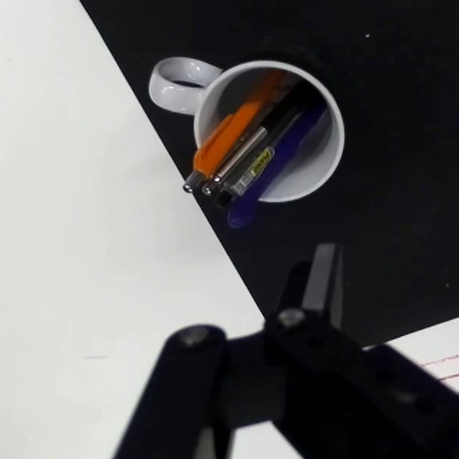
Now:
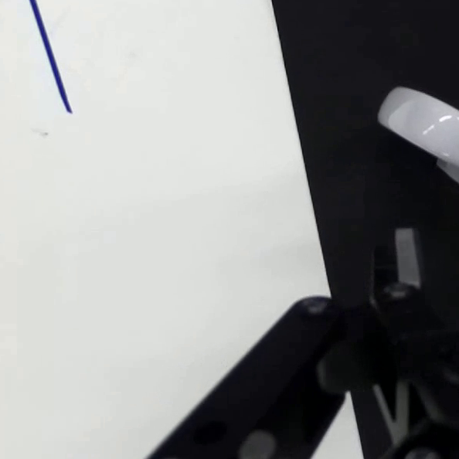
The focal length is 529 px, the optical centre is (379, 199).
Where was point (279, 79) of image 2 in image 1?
[107, 57]
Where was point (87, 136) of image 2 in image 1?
[2, 115]
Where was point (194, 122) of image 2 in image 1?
[64, 94]
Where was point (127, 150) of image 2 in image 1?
[30, 119]
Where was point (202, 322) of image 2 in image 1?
[114, 215]
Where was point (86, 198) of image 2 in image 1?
[16, 153]
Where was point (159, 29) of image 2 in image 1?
[20, 39]
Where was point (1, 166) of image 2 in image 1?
out of view
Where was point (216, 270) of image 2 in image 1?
[111, 183]
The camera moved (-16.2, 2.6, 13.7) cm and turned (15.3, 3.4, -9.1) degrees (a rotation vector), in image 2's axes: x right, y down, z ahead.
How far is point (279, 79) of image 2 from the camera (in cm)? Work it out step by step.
In image 1: (107, 57)
Lens distortion: small
With the camera's turn undone = (107, 57) rotated by (-15.3, -3.4, 9.1) degrees = (94, 156)
Shift in x = 94 - 279 = -185 px
Pixels from centre = 94 - 379 = -285 px
Depth = (focal length · move right - pixels from centre · move ahead) / shift = (529 · (-16.2) - (-285) · 13.7) / (-185) = (-8569.8 - (-3904.5)) / (-185) = -4665.3 / (-185) = 25.2 cm
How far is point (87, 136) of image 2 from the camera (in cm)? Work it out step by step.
In image 1: (2, 115)
Lens distortion: small
With the camera's turn undone = (2, 115) rotated by (-15.3, -3.4, 9.1) degrees = (-31, 194)
Shift in x = -31 - 87 = -118 px
Pixels from centre = -31 - 379 = -410 px
Depth = (focal length · move right - pixels from centre · move ahead) / shift = (529 · (-16.2) - (-410) · 13.7) / (-118) = (-8569.8 - (-5617)) / (-118) = -2952.8 / (-118) = 25.0 cm
